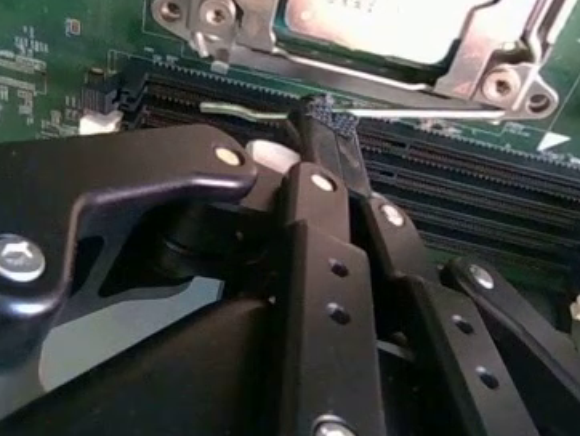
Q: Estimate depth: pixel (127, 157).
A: 97 millimetres.
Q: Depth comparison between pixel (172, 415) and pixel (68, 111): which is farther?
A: Pixel (68, 111).
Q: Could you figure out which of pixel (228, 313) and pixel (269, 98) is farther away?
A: Pixel (269, 98).
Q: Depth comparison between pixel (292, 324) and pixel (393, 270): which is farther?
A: Pixel (393, 270).
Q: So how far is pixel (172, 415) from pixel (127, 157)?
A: 44 millimetres.
